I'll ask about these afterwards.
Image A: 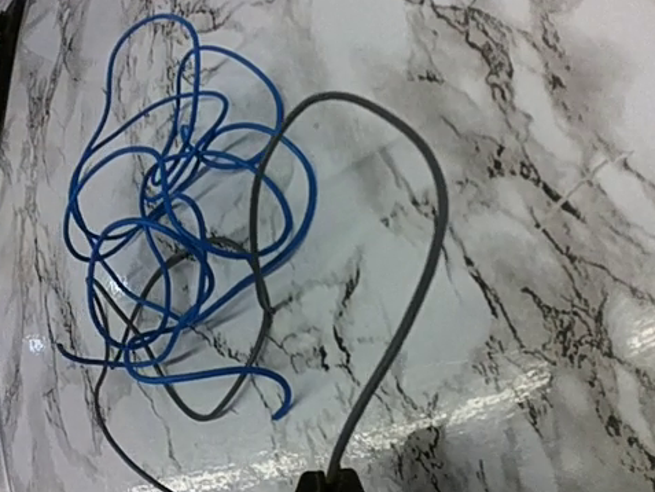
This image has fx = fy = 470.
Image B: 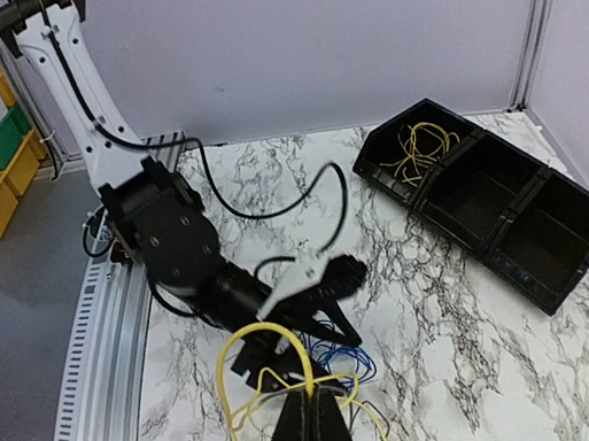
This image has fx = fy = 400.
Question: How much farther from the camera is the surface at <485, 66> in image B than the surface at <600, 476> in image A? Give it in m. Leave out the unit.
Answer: 0.617

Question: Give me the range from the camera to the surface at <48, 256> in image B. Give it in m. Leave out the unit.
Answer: 0.606

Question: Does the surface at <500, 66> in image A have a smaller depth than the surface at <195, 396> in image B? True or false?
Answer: True

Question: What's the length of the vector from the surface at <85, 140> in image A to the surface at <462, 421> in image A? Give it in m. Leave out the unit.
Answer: 0.224

